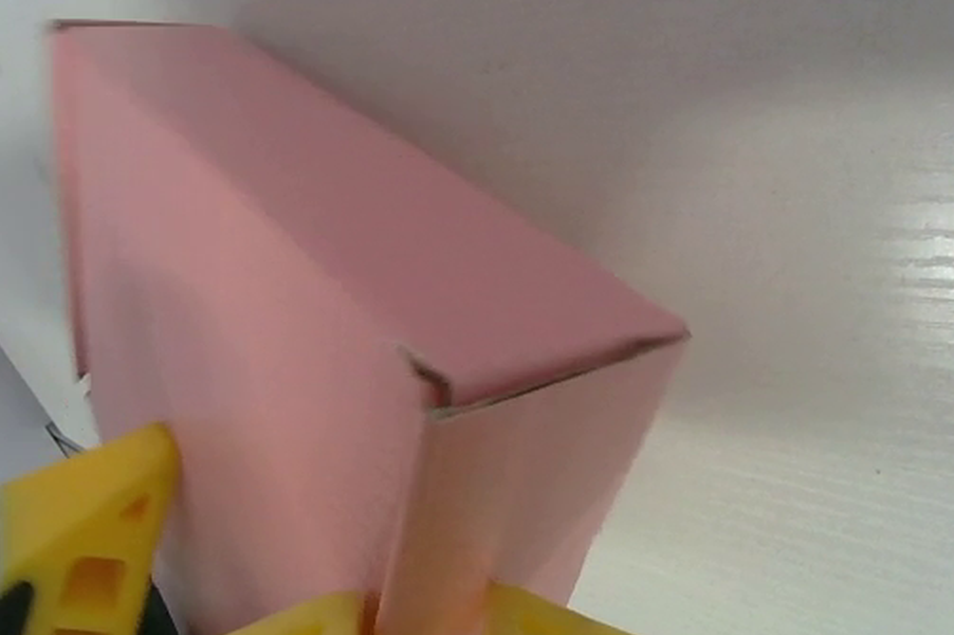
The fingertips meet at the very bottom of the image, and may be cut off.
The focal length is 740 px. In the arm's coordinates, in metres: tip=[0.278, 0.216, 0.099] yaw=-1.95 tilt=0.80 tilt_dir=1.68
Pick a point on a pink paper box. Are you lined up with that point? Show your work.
Pink paper box: at (308, 281)
Spot straight below the gripper: (413, 618)
Error right in the image ≈ -0.025 m
Error up in the image ≈ 0.035 m
Image right, in the arm's axes = (cos(yaw), sin(yaw)) = (cos(-1.95), sin(-1.95)) = (-0.370, -0.929)
Image up, in the arm's axes = (-sin(yaw), cos(yaw)) = (0.929, -0.370)
Move = error right · image right + error up · image up = -0.025 · (-0.370, -0.929) + 0.035 · (0.929, -0.370) = (0.042, 0.010) m
New position = tip + move = (0.278, 0.216) + (0.042, 0.010) = (0.320, 0.226) m
Distance to move = √(0.042² + 0.010²) = 0.043 m
Lined up (within 0.02 m)? 0.043 ≥ 0.02, so no
